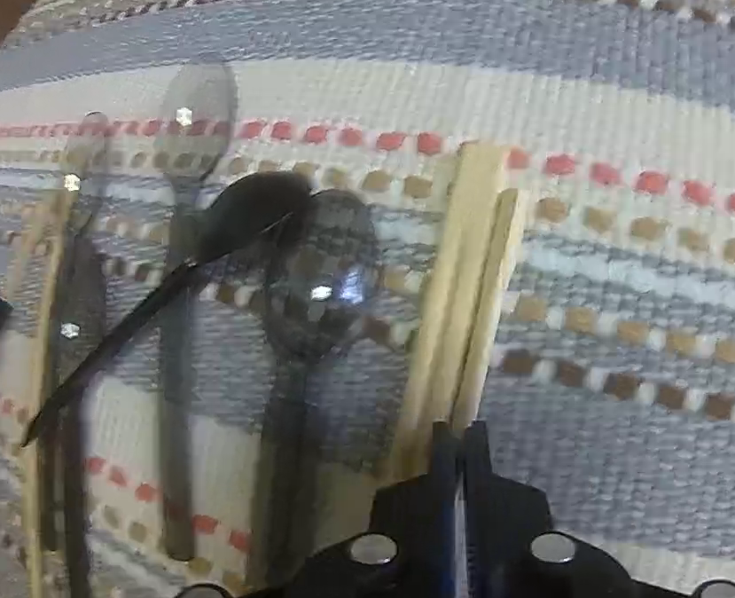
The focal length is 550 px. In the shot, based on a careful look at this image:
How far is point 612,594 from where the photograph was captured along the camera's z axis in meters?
0.06

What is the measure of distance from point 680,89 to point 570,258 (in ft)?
0.22

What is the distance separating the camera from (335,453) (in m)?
0.14

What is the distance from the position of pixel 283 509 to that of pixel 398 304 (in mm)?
65

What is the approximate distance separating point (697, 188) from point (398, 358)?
0.307ft

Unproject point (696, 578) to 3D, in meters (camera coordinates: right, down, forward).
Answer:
(0.078, 0.070, 0.104)

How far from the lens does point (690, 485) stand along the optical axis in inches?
4.34

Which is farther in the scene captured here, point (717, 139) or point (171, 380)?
point (171, 380)

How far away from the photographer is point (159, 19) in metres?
0.22

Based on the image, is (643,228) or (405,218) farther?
(405,218)

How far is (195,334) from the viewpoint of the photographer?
0.17 metres

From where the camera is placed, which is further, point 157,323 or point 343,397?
point 157,323

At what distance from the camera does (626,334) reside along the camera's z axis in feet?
0.41

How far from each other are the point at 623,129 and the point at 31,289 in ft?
0.77

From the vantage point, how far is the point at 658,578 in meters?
0.11

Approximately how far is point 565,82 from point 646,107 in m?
0.03

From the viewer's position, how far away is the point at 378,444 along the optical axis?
0.455ft

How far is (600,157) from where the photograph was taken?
0.14 metres

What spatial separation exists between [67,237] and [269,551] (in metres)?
0.15

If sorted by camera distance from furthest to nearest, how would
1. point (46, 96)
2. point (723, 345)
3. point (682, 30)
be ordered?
1. point (46, 96)
2. point (682, 30)
3. point (723, 345)

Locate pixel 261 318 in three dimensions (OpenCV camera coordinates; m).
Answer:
(-0.031, 0.006, 0.158)

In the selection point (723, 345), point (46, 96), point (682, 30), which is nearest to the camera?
point (723, 345)

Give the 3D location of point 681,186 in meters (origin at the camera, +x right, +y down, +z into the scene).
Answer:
(0.084, -0.031, 0.128)
